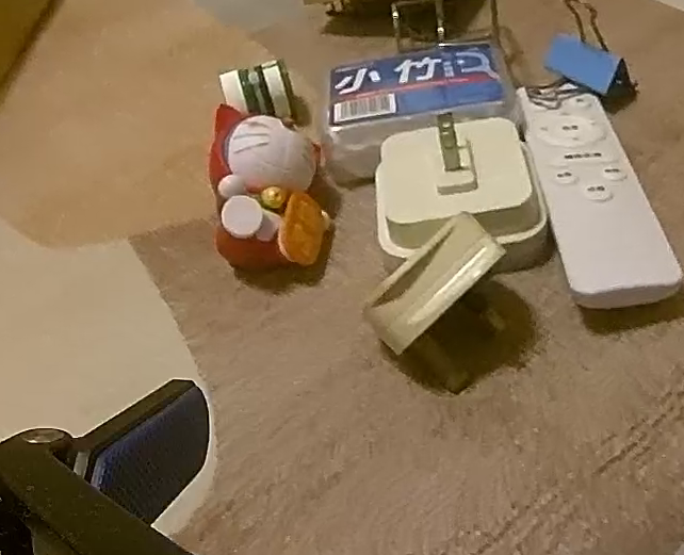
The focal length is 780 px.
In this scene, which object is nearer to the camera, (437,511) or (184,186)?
(437,511)

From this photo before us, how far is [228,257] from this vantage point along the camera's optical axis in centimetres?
31.7

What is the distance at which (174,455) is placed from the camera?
11.9 centimetres

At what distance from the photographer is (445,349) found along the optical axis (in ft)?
0.90

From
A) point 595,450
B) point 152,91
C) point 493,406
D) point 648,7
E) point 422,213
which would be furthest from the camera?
point 152,91

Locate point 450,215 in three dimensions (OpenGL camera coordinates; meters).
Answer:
(0.039, 0.022, -0.285)

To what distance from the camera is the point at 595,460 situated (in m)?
0.23

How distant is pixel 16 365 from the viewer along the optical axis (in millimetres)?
317

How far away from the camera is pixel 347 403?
272mm

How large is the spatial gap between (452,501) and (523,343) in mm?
66

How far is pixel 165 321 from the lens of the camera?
317mm

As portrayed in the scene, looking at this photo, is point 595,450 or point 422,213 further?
point 422,213

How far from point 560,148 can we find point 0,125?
341 millimetres

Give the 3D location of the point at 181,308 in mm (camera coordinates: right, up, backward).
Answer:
(-65, -13, -320)

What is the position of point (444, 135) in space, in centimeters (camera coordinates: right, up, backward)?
(4.0, 5.5, -30.7)

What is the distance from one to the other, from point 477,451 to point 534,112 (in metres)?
0.17

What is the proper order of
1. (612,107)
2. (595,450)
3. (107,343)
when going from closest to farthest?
(595,450), (107,343), (612,107)

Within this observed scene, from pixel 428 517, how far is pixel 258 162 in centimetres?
15.4

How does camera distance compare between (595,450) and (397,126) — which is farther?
(397,126)

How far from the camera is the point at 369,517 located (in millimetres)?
239

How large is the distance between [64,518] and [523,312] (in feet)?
0.74

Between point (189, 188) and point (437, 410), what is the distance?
0.582 feet

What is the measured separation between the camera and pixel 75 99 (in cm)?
46.2
